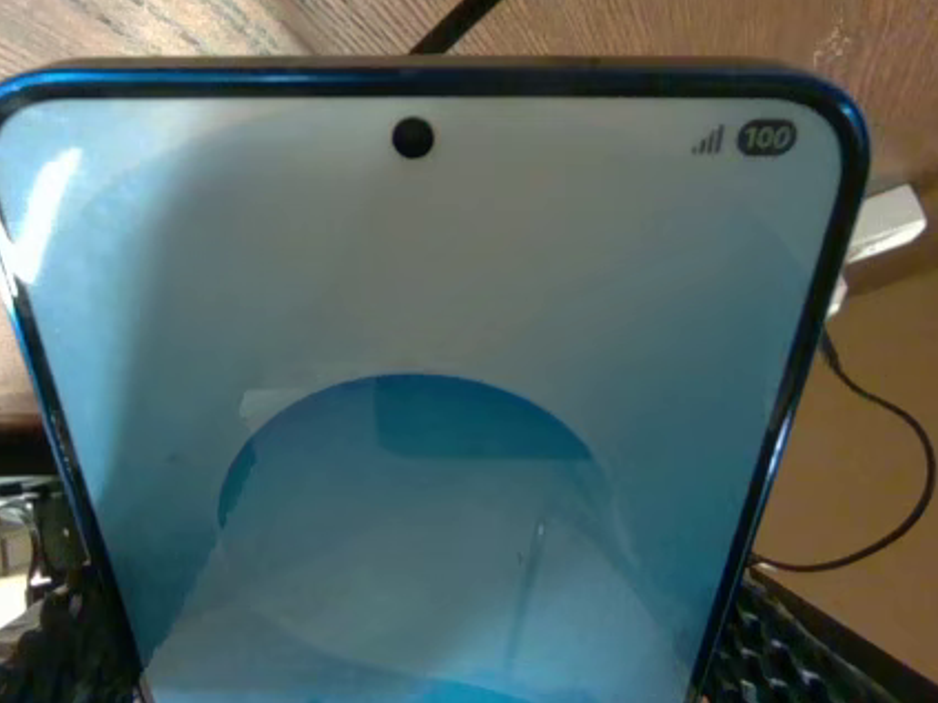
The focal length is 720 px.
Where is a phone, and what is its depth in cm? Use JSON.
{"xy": [420, 289], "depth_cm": 6.8}
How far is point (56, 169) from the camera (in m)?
0.06
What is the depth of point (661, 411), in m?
0.07
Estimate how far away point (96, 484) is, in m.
0.08
